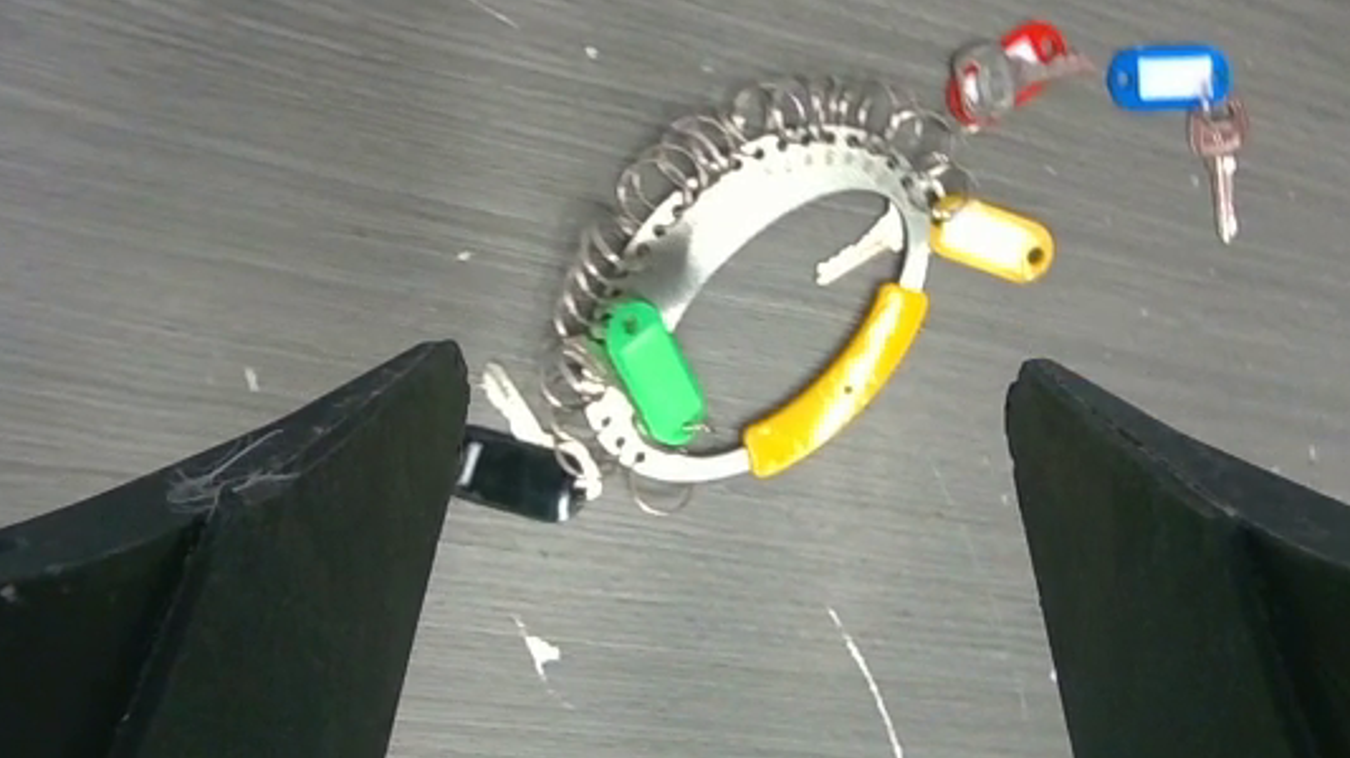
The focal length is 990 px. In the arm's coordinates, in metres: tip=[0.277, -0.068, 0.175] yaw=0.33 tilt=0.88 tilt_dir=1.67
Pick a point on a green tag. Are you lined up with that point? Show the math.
Green tag: at (643, 352)
Spot straight below the gripper: (598, 295)
Gap right in the image ≈ 0.012 m
Gap up in the image ≈ -0.017 m
Image right, in the arm's axes = (cos(yaw), sin(yaw)) = (cos(0.33), sin(0.33)) = (0.946, 0.324)
Image up, in the arm's axes = (-sin(yaw), cos(yaw)) = (-0.324, 0.946)
Move = gap right × image right + gap up × image up = 0.012 × (0.946, 0.324) + (-0.017) × (-0.324, 0.946) = (0.017, -0.012) m
Goal = tip + move = (0.277, -0.068) + (0.017, -0.012) = (0.294, -0.080) m
Length of the move = √(0.017² + (-0.012)²) = 0.021 m
Lined up (within 0.02 m)? 0.021 ≥ 0.02, so no
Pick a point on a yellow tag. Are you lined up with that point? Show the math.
Yellow tag: at (987, 238)
Spot straight below the gripper: (598, 295)
Gap right in the image ≈ 0.131 m
Gap up in the image ≈ 0.019 m
Image right, in the arm's axes = (cos(yaw), sin(yaw)) = (cos(0.33), sin(0.33)) = (0.946, 0.324)
Image up, in the arm's axes = (-sin(yaw), cos(yaw)) = (-0.324, 0.946)
Move = gap right × image right + gap up × image up = 0.131 × (0.946, 0.324) + 0.019 × (-0.324, 0.946) = (0.118, 0.060) m
Goal = tip + move = (0.277, -0.068) + (0.118, 0.060) = (0.395, -0.008) m
Length of the move = √(0.118² + 0.060²) = 0.132 m
Lined up (within 0.02 m)? 0.132 ≥ 0.02, so no
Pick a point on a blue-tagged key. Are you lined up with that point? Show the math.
Blue-tagged key: at (1149, 77)
Spot straight below the gripper: (598, 295)
Gap right in the image ≈ 0.194 m
Gap up in the image ≈ 0.076 m
Image right, in the arm's axes = (cos(yaw), sin(yaw)) = (cos(0.33), sin(0.33)) = (0.946, 0.324)
Image up, in the arm's axes = (-sin(yaw), cos(yaw)) = (-0.324, 0.946)
Move = gap right × image right + gap up × image up = 0.194 × (0.946, 0.324) + 0.076 × (-0.324, 0.946) = (0.159, 0.135) m
Goal = tip + move = (0.277, -0.068) + (0.159, 0.135) = (0.436, 0.067) m
Length of the move = √(0.159² + 0.135²) = 0.209 m
Lined up (within 0.02 m)? 0.209 ≥ 0.02, so no
